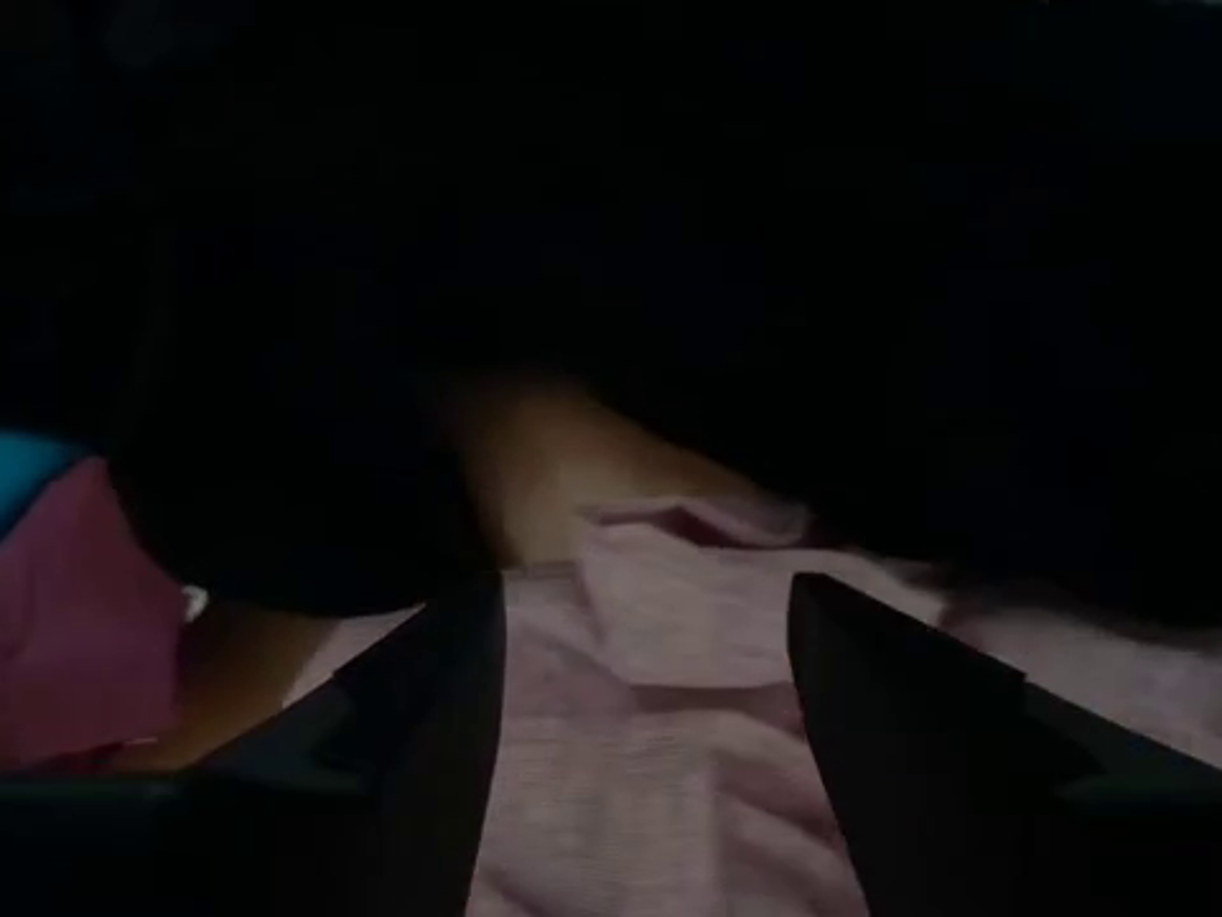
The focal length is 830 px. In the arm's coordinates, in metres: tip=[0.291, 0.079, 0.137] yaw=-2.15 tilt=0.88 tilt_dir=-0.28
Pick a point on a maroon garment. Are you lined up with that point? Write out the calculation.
Maroon garment: at (31, 676)
Going straight down, the gripper lands at: (740, 711)
Error right in the image ~ -0.196 m
Error up in the image ~ 0.017 m
Image right, in the arm's axes = (cos(yaw), sin(yaw)) = (cos(-2.15), sin(-2.15)) = (-0.547, -0.837)
Image up, in the arm's axes = (-sin(yaw), cos(yaw)) = (0.837, -0.547)
Move = error right * image right + error up * image up = -0.196 * (-0.547, -0.837) + 0.017 * (0.837, -0.547) = (0.121, 0.155) m
Target = tip + move = (0.291, 0.079) + (0.121, 0.155) = (0.412, 0.234) m
Distance to move = sqrt(0.121**2 + 0.155**2) = 0.197 m
Lined up (within 0.02 m)? 0.197 >= 0.02, so no
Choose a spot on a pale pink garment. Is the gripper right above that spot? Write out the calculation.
Pale pink garment: at (658, 813)
Going straight down, the gripper lands at: (740, 711)
Error right in the image ~ -0.019 m
Error up in the image ~ -0.020 m
Image right, in the arm's axes = (cos(yaw), sin(yaw)) = (cos(-2.15), sin(-2.15)) = (-0.547, -0.837)
Image up, in the arm's axes = (-sin(yaw), cos(yaw)) = (0.837, -0.547)
Move = error right * image right + error up * image up = -0.019 * (-0.547, -0.837) + (-0.020) * (0.837, -0.547) = (-0.006, 0.027) m
Target = tip + move = (0.291, 0.079) + (-0.006, 0.027) = (0.285, 0.106) m
Distance to move = sqrt((-0.006)**2 + 0.027**2) = 0.028 m
Lined up (within 0.02 m)? 0.028 >= 0.02, so no
